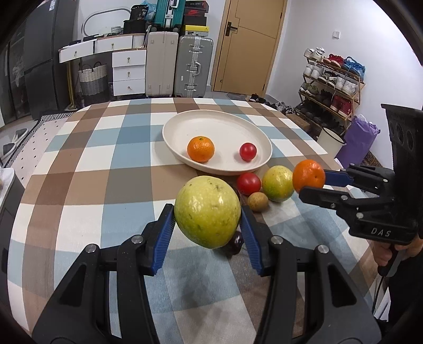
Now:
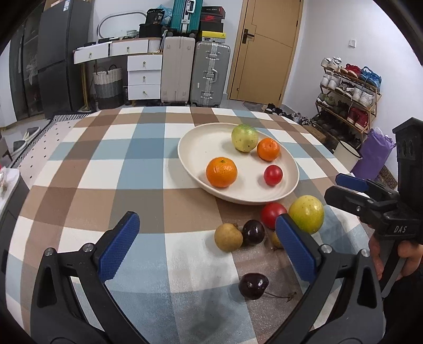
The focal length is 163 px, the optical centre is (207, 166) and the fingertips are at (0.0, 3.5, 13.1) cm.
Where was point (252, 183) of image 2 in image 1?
[229, 158]
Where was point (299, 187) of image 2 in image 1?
[274, 162]
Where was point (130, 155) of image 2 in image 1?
[120, 141]
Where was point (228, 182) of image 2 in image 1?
[207, 156]
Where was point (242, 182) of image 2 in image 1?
[220, 157]
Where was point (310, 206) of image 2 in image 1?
[280, 173]
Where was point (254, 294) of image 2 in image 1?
[234, 250]
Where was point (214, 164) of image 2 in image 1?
[194, 141]
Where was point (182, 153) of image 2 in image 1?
[166, 136]
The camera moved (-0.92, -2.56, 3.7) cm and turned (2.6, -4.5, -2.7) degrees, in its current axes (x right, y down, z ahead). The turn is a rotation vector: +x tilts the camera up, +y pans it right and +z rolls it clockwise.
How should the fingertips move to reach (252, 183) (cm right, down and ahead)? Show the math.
Same point in image 1: (229, 158)
Lens distortion: too large to triangulate
Depth ≈ 25.8 cm
Right of the camera ≈ 7.5 cm
Down from the camera ≈ 2.8 cm
Offset = (right, down, depth) − fingertips = (7.5, 2.8, 25.8) − (0.0, 3.5, 13.1) = (7.5, -0.7, 12.7) cm
If I closed now, would that point be between the fingertips? no
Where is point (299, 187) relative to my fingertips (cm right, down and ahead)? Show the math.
Same point in image 1: (274, 162)
Lens distortion: too large to triangulate
Depth ≈ 27.0 cm
Right of the camera ≈ 17.5 cm
Down from the camera ≈ 4.0 cm
Offset = (right, down, depth) − fingertips = (17.5, 4.0, 27.0) − (0.0, 3.5, 13.1) = (17.5, 0.5, 13.9) cm
If I closed now, would that point be between the fingertips? no
